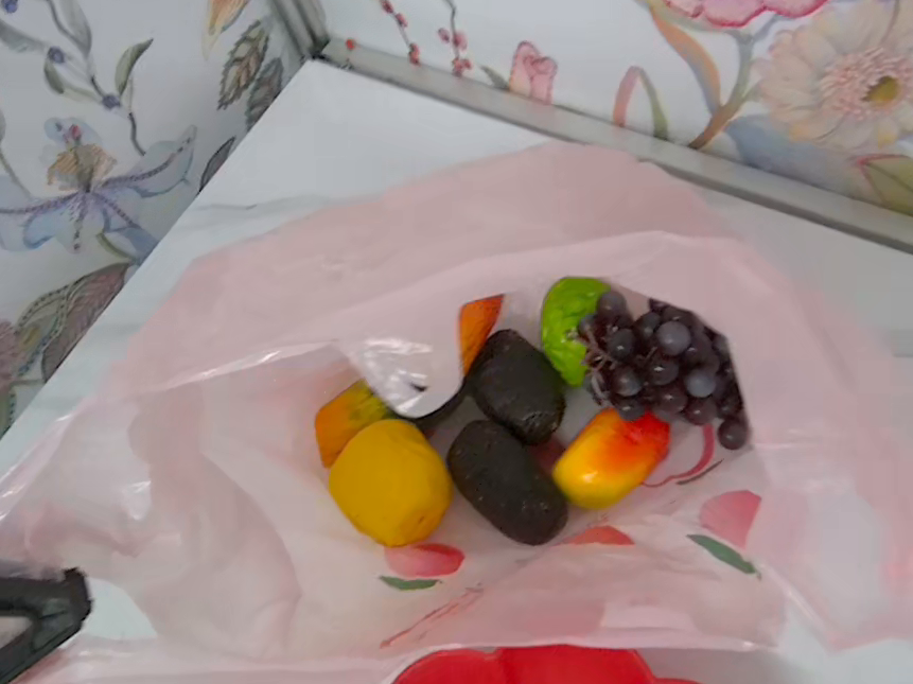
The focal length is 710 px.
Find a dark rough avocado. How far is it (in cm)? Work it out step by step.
Position in the image: (515, 385)
Opposite edges: (478, 355), (560, 418)
Size in the image = √((560 − 478)² + (418 − 355)²) = 103 px
True size ≈ 6.9 cm
Depth = focal length × true size ÷ size in the image = 710 × 6.9 ÷ 103 = 47.6 cm
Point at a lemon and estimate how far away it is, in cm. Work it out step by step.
Position in the image: (388, 478)
Opposite edges: (354, 437), (430, 534)
Size in the image = √((430 − 354)² + (534 − 437)²) = 123 px
True size ≈ 7.4 cm
Depth = focal length × true size ÷ size in the image = 710 × 7.4 ÷ 123 = 42.7 cm
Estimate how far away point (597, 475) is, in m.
0.43
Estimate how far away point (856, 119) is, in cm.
48.7
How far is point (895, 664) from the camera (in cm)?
38.7
